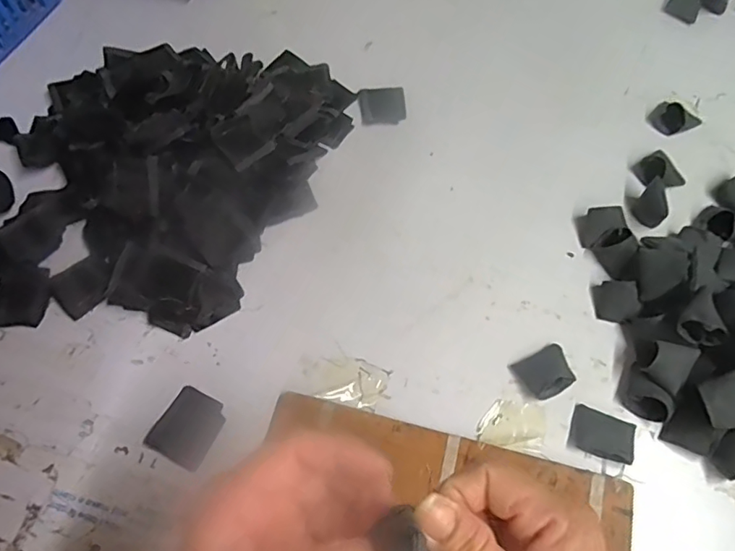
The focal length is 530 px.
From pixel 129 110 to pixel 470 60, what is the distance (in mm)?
389

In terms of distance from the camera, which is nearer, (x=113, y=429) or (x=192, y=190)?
(x=113, y=429)

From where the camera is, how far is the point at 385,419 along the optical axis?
16.70 inches

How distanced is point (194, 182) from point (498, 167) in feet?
1.00

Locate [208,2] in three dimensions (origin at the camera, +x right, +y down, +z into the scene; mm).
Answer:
(-204, -352, 685)

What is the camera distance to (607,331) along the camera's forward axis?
46.5 centimetres

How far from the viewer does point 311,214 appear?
1.691 ft

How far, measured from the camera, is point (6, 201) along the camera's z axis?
52.0 centimetres

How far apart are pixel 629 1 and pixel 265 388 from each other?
640mm

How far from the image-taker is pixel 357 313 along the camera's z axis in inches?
18.76

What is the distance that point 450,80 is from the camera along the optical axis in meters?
0.62

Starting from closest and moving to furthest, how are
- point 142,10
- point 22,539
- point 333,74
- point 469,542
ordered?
point 469,542
point 22,539
point 333,74
point 142,10

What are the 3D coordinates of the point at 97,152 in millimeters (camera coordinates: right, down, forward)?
(-241, -109, 475)

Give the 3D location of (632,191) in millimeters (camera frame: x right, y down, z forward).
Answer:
(263, -83, 529)

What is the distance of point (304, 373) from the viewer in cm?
45.4

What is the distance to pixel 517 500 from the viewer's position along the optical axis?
0.21 metres

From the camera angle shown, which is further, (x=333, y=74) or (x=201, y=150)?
(x=333, y=74)

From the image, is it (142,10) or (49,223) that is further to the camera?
(142,10)

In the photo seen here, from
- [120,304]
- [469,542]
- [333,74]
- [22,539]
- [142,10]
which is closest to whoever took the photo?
[469,542]

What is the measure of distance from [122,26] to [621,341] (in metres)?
0.67

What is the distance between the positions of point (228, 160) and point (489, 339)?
0.28 meters

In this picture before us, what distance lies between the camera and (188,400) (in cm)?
44.7

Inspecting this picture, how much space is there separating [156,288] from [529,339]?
32.9cm
